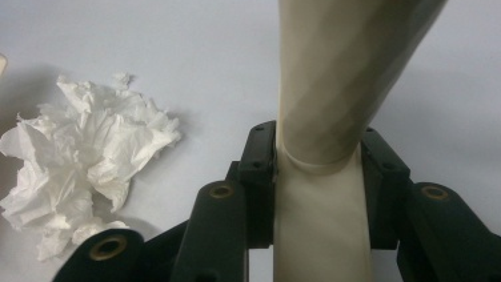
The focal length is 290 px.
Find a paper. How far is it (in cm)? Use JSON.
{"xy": [85, 165], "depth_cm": 18.6}
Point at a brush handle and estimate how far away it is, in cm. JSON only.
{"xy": [327, 137], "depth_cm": 7.0}
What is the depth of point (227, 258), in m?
0.05
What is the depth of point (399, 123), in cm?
17.6
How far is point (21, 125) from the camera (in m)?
0.17
